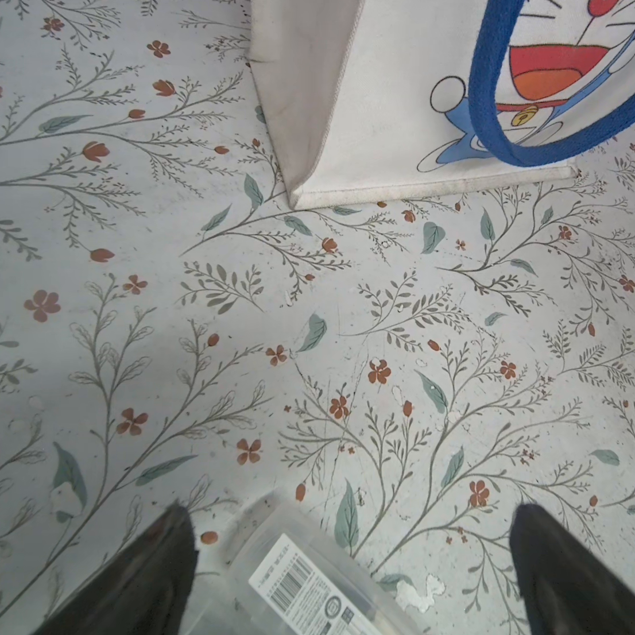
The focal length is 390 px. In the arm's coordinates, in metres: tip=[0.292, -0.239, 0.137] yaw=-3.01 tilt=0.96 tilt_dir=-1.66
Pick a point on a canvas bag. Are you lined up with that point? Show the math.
Canvas bag: pixel (443, 79)
Where the gripper would land if lowered vertically: (295, 515)
Offset right in the image ≈ 0.055 m
Offset up in the image ≈ 0.212 m
Image right, in the arm's axes = (cos(yaw), sin(yaw)) = (cos(-3.01), sin(-3.01)) = (-0.991, -0.131)
Image up, in the arm's axes = (-sin(yaw), cos(yaw)) = (0.131, -0.991)
Move = offset right × image right + offset up × image up = 0.055 × (-0.991, -0.131) + 0.212 × (0.131, -0.991) = (-0.027, -0.217) m
Target = tip + move = (0.292, -0.239) + (-0.027, -0.217) = (0.265, -0.456) m
Distance to move = √((-0.027)² + (-0.217)²) = 0.219 m
Lined up (within 0.02 m)? 0.219 ≥ 0.02, so no
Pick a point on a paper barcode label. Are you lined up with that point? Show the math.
Paper barcode label: pixel (290, 581)
Where the gripper would land if lowered vertically: (295, 515)
Offset right in the image ≈ -0.001 m
Offset up in the image ≈ -0.026 m
Image right, in the arm's axes = (cos(yaw), sin(yaw)) = (cos(-3.01), sin(-3.01)) = (-0.991, -0.131)
Image up, in the arm's axes = (-sin(yaw), cos(yaw)) = (0.131, -0.991)
Move = offset right × image right + offset up × image up = -0.001 × (-0.991, -0.131) + (-0.026) × (0.131, -0.991) = (-0.002, 0.026) m
Target = tip + move = (0.292, -0.239) + (-0.002, 0.026) = (0.290, -0.213) m
Distance to move = √((-0.002)² + 0.026²) = 0.026 m
Lined up (within 0.02 m)? 0.026 ≥ 0.02, so no
